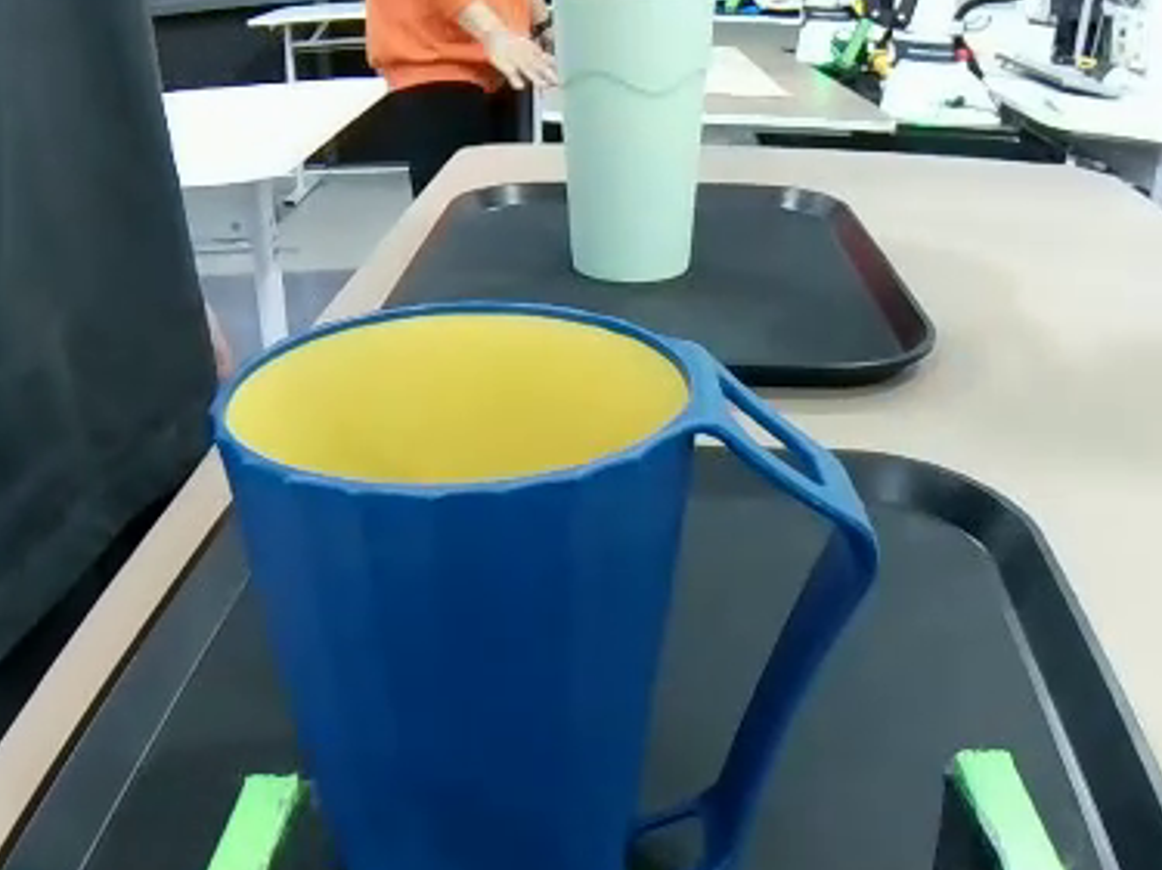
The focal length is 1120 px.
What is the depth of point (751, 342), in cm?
51.8
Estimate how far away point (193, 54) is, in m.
4.195
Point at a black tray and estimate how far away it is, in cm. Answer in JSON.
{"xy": [794, 295], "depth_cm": 58.1}
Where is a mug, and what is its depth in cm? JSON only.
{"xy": [497, 410], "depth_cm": 20.3}
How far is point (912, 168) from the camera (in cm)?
89.6
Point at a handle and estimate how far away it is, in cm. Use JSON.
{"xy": [850, 558], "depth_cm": 18.2}
